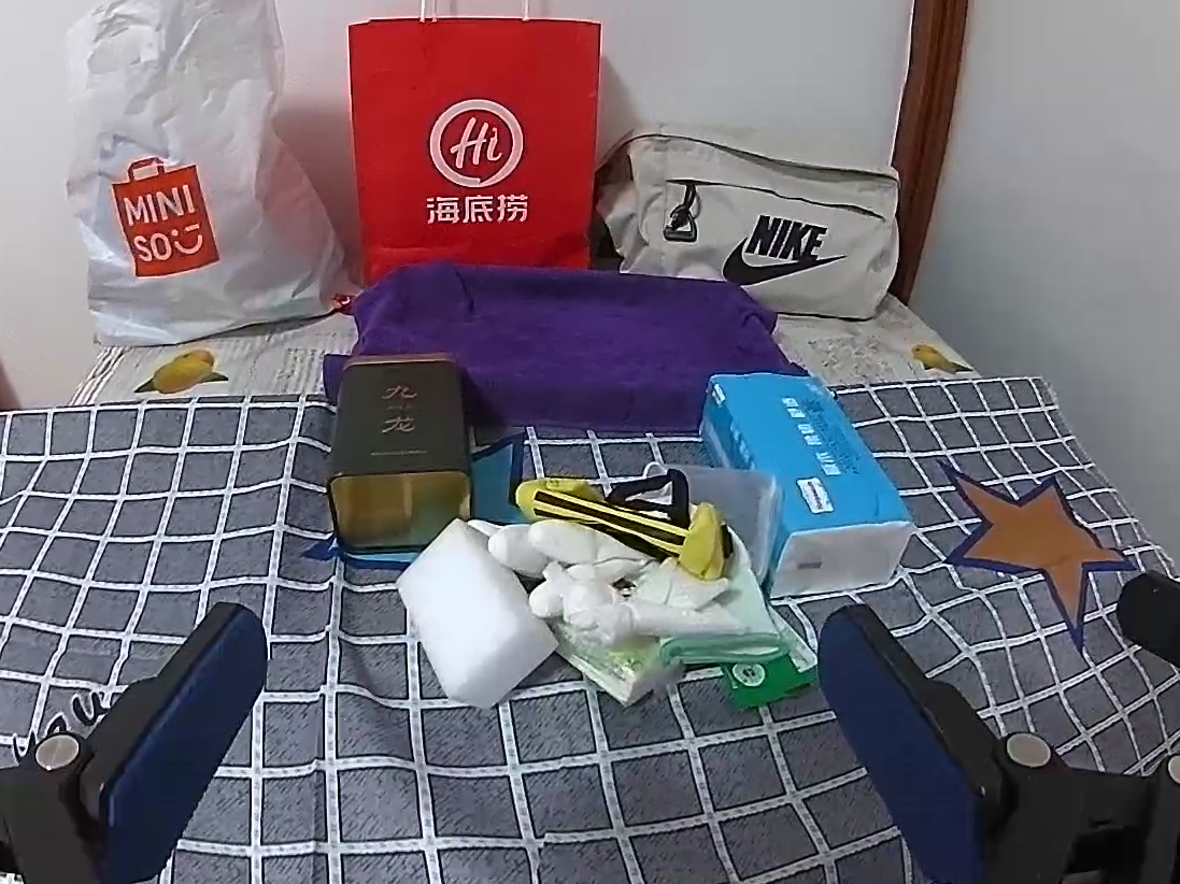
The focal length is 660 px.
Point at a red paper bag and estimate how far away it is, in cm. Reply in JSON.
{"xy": [475, 147], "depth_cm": 56.6}
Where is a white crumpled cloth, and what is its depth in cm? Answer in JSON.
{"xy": [610, 588], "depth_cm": 28.4}
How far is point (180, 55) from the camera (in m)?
0.391
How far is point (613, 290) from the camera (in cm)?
62.9
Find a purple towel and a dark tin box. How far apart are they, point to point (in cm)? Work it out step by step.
Purple towel: pixel (567, 341), depth ≈ 57.9 cm
Dark tin box: pixel (400, 459), depth ≈ 34.8 cm
Offset in the image plane ≈ 13.3 cm
Depth offset = 57.9 - 34.8 = 23.1 cm
Distance = √(offset in the image plane² + depth offset²) = √(13.3² + 23.1²) = 26.7 cm
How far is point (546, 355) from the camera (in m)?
0.555
